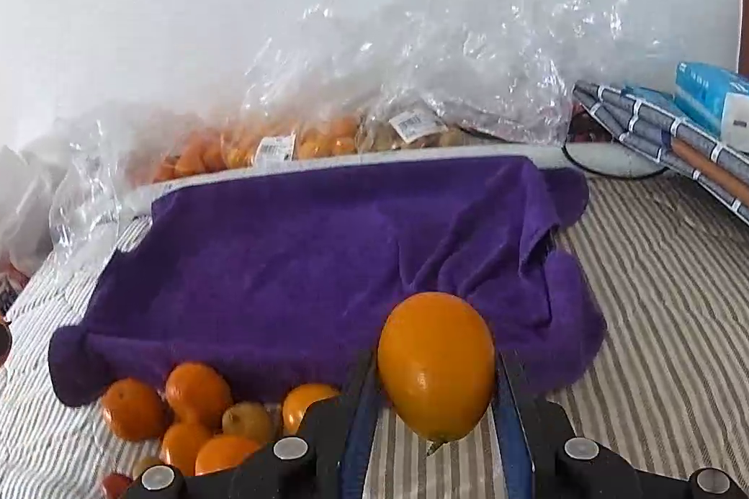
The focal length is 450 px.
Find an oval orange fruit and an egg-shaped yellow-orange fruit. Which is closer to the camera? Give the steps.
Oval orange fruit: pixel (132, 407), depth ≈ 20.2 cm
Egg-shaped yellow-orange fruit: pixel (436, 348), depth ≈ 10.5 cm
Depths: 10.5 < 20.2
Answer: egg-shaped yellow-orange fruit
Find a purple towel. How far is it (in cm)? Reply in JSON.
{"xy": [273, 279], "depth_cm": 31.5}
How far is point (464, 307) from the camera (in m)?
0.117
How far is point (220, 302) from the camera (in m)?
0.300
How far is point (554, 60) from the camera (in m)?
0.349
